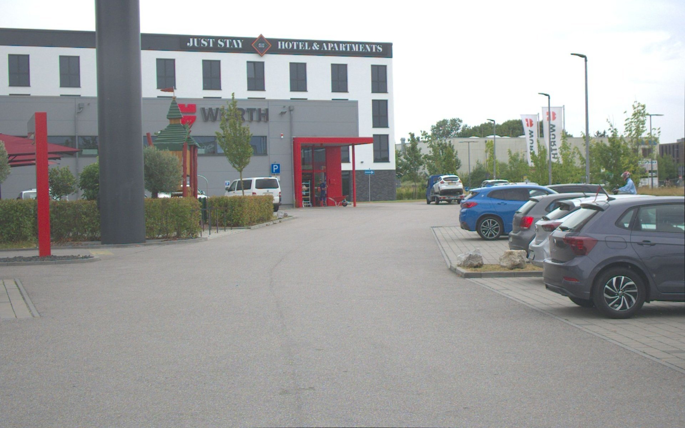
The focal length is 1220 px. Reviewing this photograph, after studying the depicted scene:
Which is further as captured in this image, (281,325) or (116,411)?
(281,325)

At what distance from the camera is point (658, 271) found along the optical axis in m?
14.5

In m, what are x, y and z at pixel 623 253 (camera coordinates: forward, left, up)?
(14.54, -3.37, -0.52)

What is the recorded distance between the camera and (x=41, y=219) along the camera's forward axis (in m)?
33.2

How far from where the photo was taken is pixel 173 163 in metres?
42.0

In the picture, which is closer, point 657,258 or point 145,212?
point 657,258

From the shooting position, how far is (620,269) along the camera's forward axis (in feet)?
48.5

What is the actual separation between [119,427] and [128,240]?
83.8 feet

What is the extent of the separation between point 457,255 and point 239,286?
8.93 meters

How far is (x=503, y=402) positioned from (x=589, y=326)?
17.3 feet

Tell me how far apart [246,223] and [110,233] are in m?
9.96

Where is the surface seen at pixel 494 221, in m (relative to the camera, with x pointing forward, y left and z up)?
(34.08, -4.30, -0.32)

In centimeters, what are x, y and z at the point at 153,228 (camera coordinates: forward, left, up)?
(3348, 512, -52)

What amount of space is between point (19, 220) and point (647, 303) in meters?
22.3

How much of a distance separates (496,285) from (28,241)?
16.8 metres

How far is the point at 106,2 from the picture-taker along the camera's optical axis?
3321 cm

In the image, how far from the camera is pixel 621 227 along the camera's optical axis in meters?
14.7

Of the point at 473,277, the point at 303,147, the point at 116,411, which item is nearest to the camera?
the point at 116,411

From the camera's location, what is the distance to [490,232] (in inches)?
1348

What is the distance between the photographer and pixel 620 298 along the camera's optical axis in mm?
14551

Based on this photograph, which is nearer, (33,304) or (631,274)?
(631,274)

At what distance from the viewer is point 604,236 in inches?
577

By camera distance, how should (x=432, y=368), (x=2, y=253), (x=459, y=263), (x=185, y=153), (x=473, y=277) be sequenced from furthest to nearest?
(x=185, y=153) → (x=2, y=253) → (x=459, y=263) → (x=473, y=277) → (x=432, y=368)
